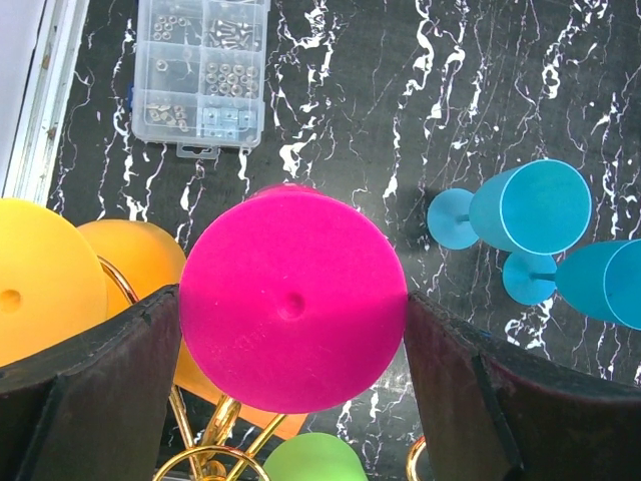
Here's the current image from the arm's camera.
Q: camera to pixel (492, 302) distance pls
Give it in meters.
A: That's 0.545 m.
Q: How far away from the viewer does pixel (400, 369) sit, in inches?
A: The camera is 20.7 in from pixel (400, 369).
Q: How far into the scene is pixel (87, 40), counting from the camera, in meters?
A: I'd estimate 0.472 m.
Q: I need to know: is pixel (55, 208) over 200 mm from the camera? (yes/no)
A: yes
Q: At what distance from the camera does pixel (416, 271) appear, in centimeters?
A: Around 53.0 cm.
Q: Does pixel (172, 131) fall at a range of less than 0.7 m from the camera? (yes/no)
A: yes
